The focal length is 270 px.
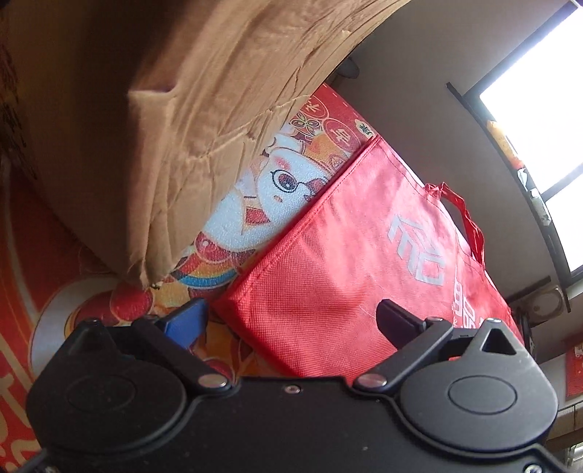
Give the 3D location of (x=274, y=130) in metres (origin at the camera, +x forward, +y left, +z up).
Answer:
(0.250, 0.017, 0.105)

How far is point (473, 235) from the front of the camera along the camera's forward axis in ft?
1.65

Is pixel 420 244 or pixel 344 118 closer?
pixel 420 244

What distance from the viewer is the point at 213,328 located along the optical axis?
157 millimetres

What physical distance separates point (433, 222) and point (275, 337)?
13.44 inches

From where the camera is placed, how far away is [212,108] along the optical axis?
9.1 cm

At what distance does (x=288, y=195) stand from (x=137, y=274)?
16.6 centimetres

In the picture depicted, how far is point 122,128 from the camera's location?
0.05m

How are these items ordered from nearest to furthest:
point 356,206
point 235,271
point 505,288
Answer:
point 235,271
point 356,206
point 505,288

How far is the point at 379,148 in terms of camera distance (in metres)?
0.41

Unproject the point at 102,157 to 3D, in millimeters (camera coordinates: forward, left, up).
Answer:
(58, 51, 22)

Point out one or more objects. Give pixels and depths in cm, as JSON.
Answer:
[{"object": "bench", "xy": [255, 203], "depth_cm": 22.5}, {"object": "shopping bag", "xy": [346, 276], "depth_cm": 22.3}]

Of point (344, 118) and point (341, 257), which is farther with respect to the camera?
point (344, 118)

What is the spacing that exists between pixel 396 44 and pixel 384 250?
3.574 ft

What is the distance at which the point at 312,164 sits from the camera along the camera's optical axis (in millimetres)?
302

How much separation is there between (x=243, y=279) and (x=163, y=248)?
0.06 m

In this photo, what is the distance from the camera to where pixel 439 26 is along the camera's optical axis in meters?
0.75

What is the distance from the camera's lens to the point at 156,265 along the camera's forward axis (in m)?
0.13
